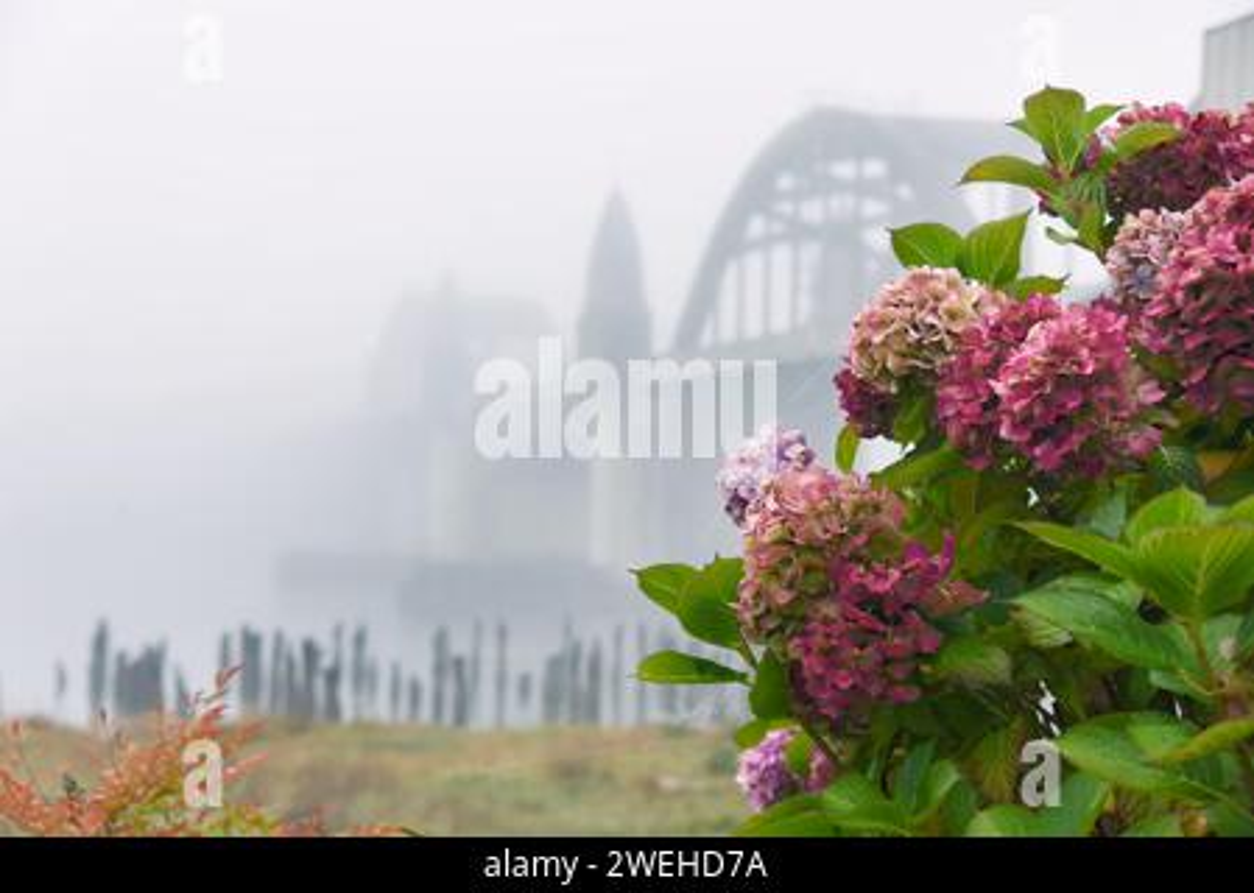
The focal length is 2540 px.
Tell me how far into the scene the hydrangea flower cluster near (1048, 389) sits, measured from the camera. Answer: Somewhere near 6.6 feet.
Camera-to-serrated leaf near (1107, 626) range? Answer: The depth is 6.1 feet.
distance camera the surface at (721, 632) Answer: The camera is 6.8 feet from the surface at (721, 632).
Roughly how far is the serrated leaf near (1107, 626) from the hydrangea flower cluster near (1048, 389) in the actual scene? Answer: About 0.7 feet apart.
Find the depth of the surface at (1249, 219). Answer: I'd say 6.7 feet.
